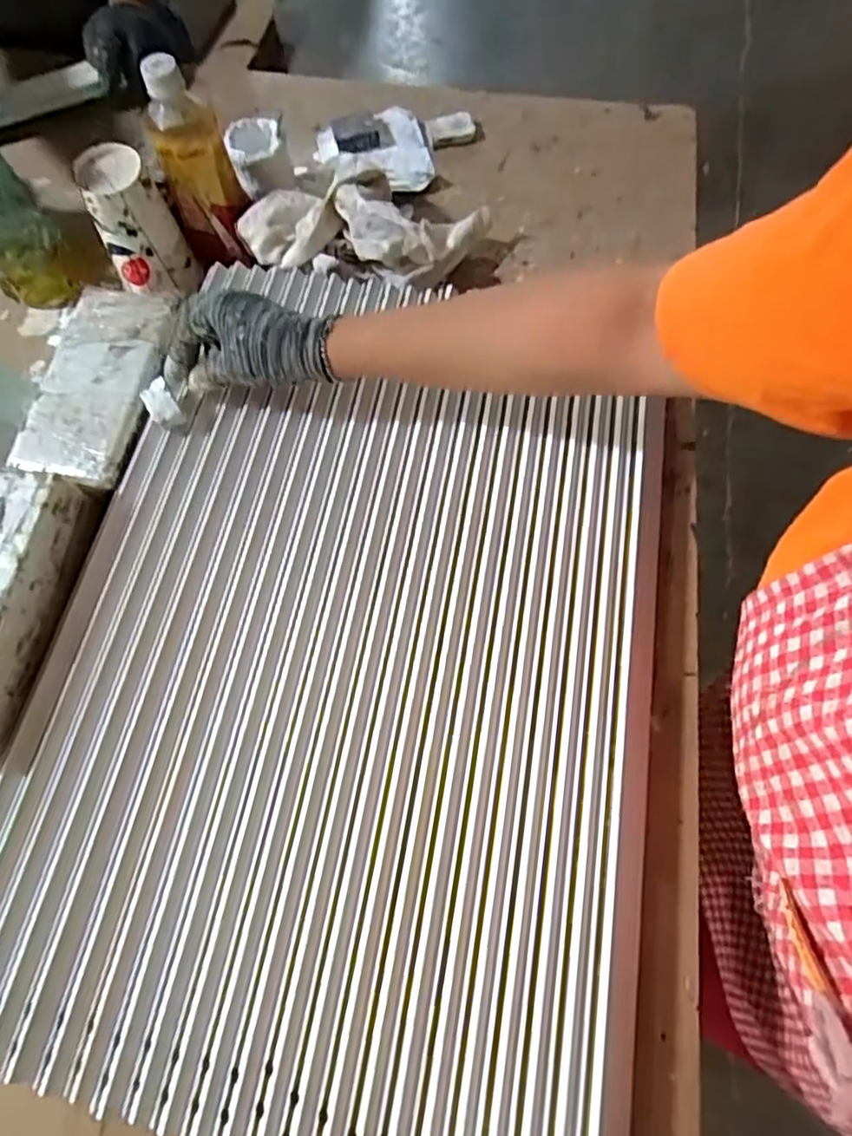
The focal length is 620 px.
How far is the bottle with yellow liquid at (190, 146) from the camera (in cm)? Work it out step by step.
Endpoints: (152, 54), (232, 263)
Physical size ≈ 21.1 cm
Size in the image = √((232 − 152)² + (263 − 54)²) = 224 px
Depth = focal length × physical size ÷ size in the image = 620 × 21.1 ÷ 224 = 58.4 cm
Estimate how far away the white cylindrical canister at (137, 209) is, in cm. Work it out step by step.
Endpoints: (96, 145), (171, 296)
Physical size ≈ 16.3 cm
Size in the image = √((171 − 96)² + (296 − 145)²) = 169 px
Depth = focal length × physical size ÷ size in the image = 620 × 16.3 ÷ 169 = 59.8 cm
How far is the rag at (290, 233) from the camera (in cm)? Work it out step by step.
Endpoints: (237, 228), (341, 228)
Physical size ≈ 10.2 cm
Size in the image = 341 − 237 = 104 px
Depth = focal length × physical size ÷ size in the image = 620 × 10.2 ÷ 104 = 60.8 cm
